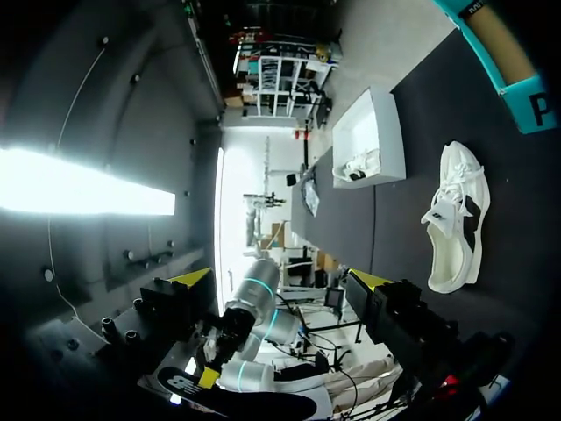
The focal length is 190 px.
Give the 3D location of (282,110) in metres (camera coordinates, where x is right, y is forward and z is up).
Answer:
(0.014, 4.774, 2.720)

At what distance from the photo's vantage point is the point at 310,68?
2.76 meters

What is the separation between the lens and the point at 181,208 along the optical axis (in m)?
4.05

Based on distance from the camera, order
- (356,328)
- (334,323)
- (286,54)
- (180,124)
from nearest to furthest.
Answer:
(356,328), (334,323), (286,54), (180,124)

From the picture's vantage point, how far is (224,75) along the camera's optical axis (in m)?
3.87

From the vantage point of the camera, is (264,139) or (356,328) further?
(264,139)

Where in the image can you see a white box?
(376, 139)

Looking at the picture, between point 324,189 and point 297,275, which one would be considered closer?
point 324,189

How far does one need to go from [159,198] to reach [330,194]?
191.9 cm

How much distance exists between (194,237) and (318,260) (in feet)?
10.94

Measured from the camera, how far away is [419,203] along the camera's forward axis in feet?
1.30

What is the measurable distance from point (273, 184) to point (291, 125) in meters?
1.83

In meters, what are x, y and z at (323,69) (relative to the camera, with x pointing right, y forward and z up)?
(0.788, 2.746, 2.593)

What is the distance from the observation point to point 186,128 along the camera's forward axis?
12.649 ft

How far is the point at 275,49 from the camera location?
2.20 m

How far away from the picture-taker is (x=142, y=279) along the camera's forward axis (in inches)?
78.28

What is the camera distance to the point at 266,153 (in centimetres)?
424.3

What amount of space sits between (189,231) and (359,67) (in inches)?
202.73
